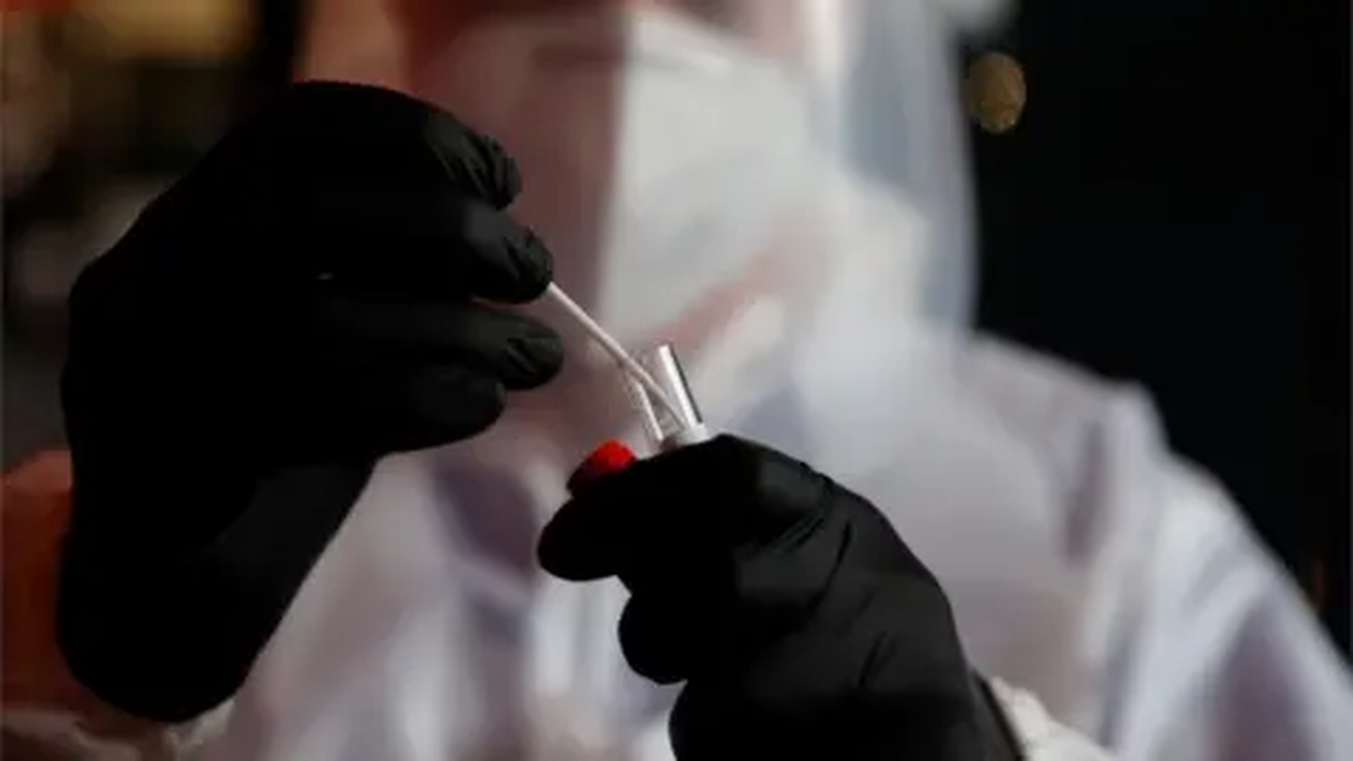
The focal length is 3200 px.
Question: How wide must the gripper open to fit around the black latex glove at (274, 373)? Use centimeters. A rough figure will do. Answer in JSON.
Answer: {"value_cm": 9}

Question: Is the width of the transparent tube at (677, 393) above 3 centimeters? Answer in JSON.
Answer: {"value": false}

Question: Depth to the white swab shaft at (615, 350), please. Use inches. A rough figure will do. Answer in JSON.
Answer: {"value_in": 32}

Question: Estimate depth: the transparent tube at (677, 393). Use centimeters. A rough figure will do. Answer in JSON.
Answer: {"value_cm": 81}

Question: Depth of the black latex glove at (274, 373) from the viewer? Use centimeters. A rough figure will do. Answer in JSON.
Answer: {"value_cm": 81}

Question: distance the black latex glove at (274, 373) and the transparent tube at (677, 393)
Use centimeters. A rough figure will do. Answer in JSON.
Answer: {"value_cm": 10}

